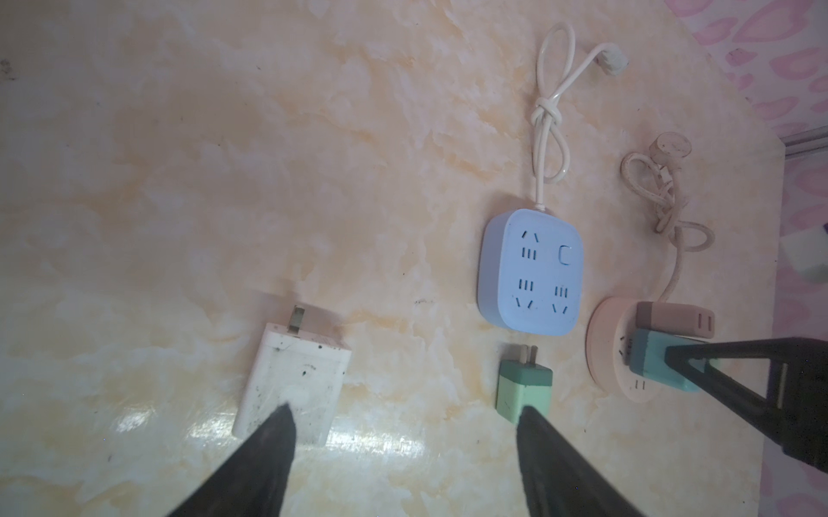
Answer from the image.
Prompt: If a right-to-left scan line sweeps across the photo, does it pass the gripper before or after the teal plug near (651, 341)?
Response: after

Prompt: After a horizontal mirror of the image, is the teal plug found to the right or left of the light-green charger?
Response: left

